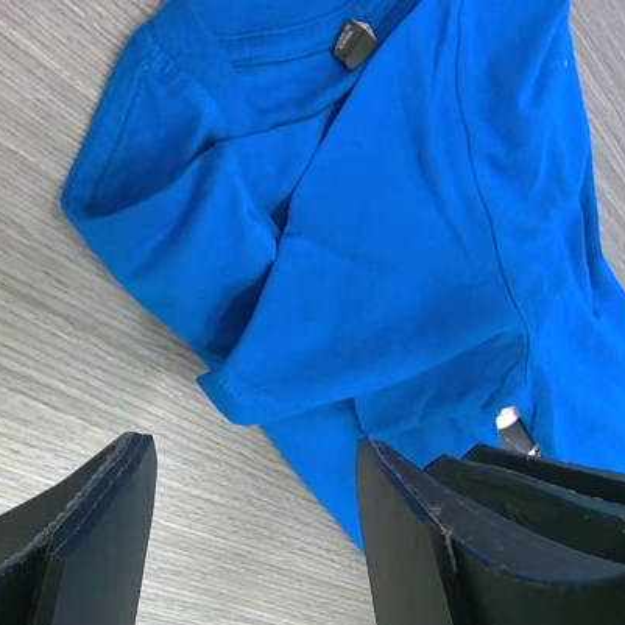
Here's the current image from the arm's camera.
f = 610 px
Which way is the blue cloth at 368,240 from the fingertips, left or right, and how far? 1.9in right
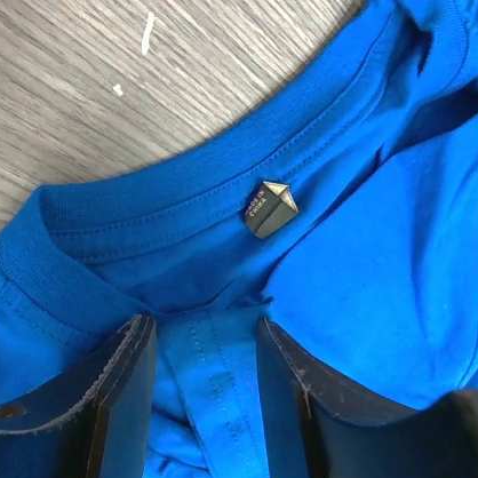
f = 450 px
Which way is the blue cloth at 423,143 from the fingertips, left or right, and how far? 3.3in right
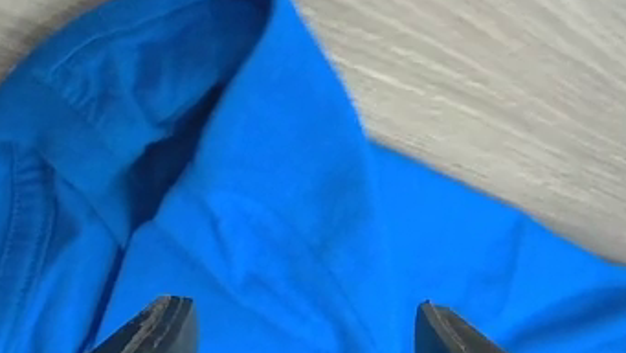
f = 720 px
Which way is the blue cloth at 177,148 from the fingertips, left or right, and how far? 1.5in left
